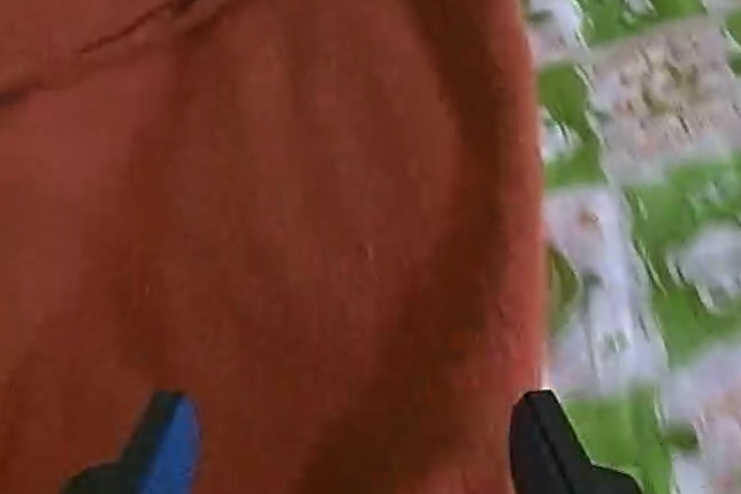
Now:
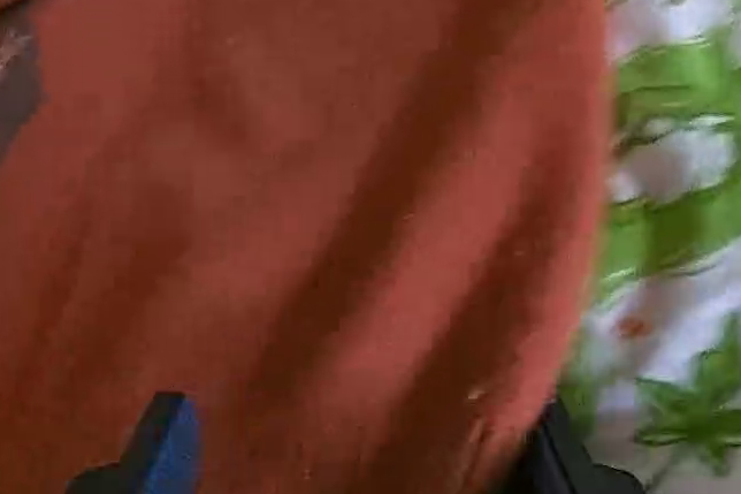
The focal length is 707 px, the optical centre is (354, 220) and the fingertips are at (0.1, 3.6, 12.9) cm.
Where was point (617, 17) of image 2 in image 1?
[554, 354]
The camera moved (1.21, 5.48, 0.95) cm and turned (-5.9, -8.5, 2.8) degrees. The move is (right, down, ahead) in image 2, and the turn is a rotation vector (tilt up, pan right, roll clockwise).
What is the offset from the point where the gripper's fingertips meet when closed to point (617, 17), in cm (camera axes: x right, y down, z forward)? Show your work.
Match in image 1: (554, 354)
Lens distortion: too large to triangulate
Depth by eye: about 13.7 cm
Right of the camera: about 5.5 cm
Down from the camera: about -4.3 cm
From the fingertips = (right, down, depth) - fingertips = (5.5, -4.3, 13.7) - (0.1, 3.6, 12.9) = (5.4, -7.9, 0.8) cm
If I closed now, would that point be between the fingertips? no
